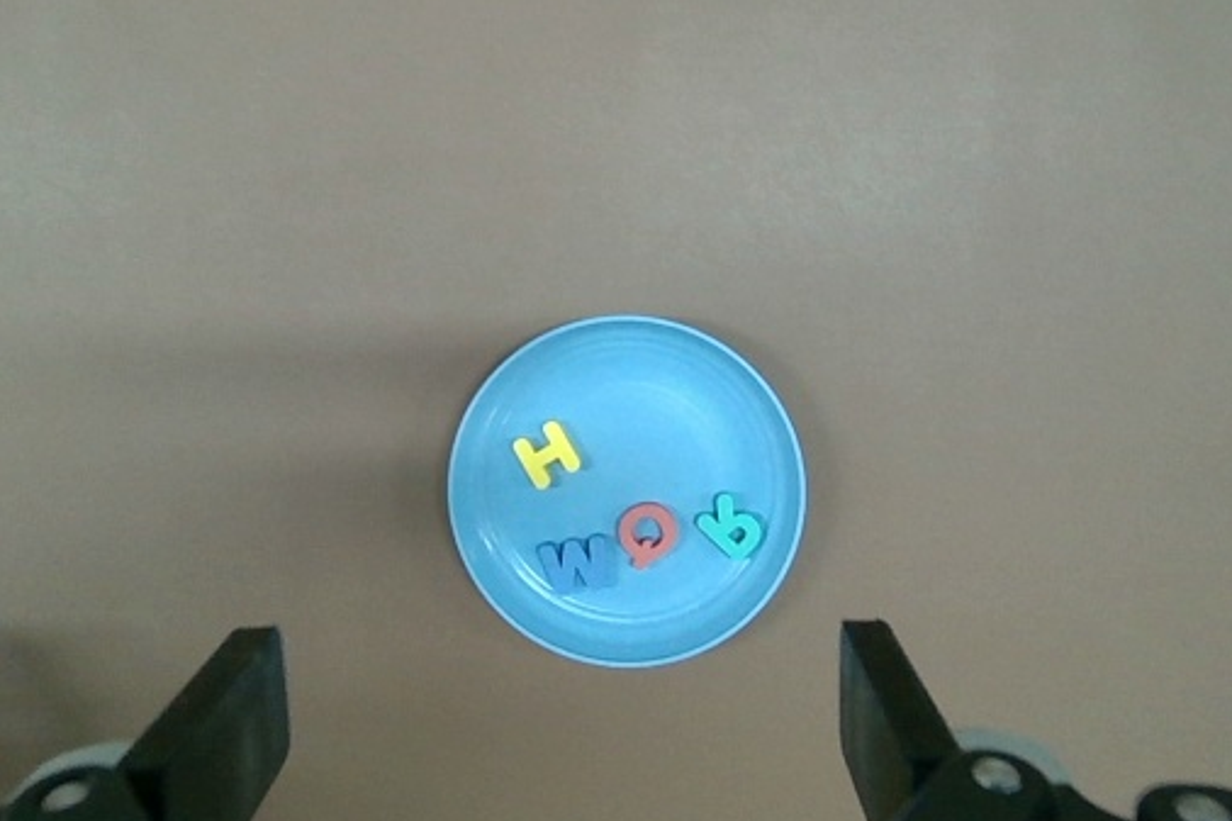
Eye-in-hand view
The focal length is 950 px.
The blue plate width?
about 19.6 centimeters
